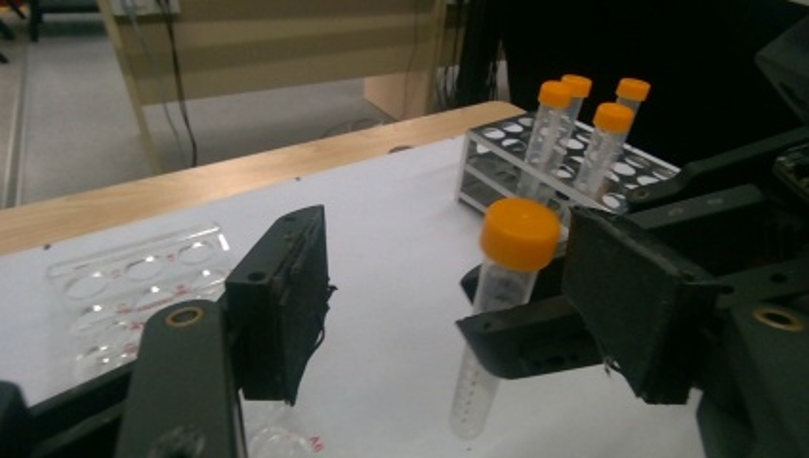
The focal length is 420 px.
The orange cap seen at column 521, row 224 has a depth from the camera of 5 inches.
